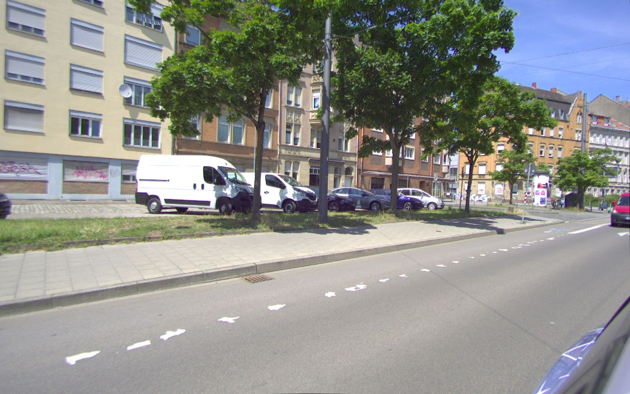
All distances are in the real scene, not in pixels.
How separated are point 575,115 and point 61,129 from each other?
3017 inches

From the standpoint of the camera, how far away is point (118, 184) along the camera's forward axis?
22238 millimetres

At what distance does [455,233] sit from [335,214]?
5394 mm

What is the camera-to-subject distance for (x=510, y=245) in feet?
31.7

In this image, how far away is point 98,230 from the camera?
7.90m

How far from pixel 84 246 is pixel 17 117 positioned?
18.1 m

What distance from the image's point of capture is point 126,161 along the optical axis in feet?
73.8

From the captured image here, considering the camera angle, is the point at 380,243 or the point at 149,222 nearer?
the point at 380,243

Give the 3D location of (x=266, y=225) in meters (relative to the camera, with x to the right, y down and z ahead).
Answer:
(-1.33, 0.94, 9.90)

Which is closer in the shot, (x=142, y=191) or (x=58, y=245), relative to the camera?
(x=58, y=245)

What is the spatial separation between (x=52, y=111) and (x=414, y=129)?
69.5 feet

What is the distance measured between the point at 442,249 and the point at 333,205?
8818 mm

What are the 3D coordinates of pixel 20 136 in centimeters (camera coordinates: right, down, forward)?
(-1681, -318, 1889)

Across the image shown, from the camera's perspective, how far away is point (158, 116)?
9.39 m

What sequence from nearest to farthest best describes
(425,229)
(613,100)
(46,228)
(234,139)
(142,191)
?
1. (46,228)
2. (425,229)
3. (142,191)
4. (234,139)
5. (613,100)

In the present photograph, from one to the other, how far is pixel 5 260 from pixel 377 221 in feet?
35.2

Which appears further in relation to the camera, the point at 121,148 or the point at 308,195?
the point at 121,148

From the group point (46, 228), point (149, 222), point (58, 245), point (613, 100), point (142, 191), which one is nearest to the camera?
point (58, 245)

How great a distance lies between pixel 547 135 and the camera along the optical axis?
191 feet

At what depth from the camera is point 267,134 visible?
3002cm

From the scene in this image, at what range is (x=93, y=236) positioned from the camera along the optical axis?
7073 millimetres

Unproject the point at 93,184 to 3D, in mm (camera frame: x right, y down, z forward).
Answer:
(-14212, -587, 21318)

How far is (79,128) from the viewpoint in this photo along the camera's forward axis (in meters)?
20.8
